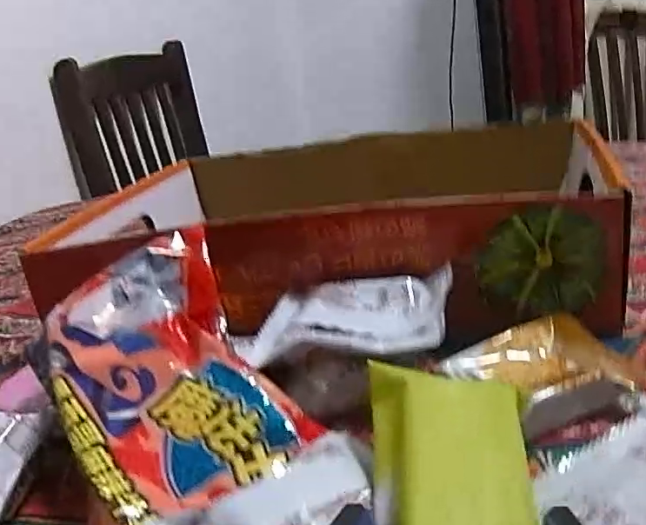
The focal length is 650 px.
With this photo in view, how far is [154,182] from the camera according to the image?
497mm

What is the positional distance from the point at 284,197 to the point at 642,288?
30.3 cm

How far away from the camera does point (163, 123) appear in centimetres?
130.1

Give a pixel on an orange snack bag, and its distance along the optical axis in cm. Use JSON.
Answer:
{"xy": [170, 412], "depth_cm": 22.1}

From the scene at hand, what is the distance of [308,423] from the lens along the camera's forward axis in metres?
0.215

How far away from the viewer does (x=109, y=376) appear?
0.227 m

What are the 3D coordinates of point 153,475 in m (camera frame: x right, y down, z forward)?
(-0.059, 0.068, 0.203)

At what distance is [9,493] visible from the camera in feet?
0.728

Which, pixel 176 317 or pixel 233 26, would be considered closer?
pixel 176 317

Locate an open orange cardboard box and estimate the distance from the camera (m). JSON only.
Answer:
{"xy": [370, 255], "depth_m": 0.288}

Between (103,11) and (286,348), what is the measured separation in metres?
1.125

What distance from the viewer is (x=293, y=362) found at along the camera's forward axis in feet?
0.835

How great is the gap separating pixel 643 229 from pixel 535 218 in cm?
19.4

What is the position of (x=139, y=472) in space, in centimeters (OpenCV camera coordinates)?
(-6.3, 6.7, 20.2)

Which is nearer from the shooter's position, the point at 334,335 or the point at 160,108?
the point at 334,335

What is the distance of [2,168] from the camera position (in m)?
0.916

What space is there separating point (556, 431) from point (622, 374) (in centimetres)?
3.5

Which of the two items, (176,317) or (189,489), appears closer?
(189,489)

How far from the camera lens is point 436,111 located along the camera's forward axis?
6.536ft
